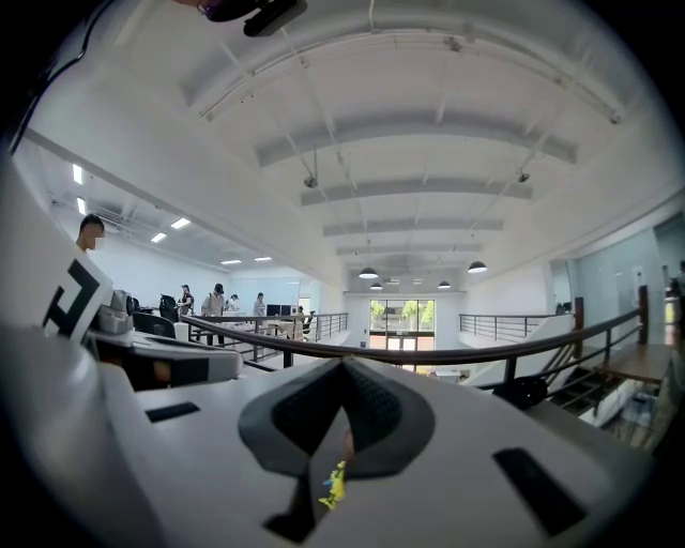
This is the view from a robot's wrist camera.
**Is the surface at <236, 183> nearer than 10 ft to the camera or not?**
yes

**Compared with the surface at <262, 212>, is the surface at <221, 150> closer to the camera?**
yes

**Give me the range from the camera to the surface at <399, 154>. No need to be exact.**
8 ft

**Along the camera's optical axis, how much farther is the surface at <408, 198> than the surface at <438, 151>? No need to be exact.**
4 ft

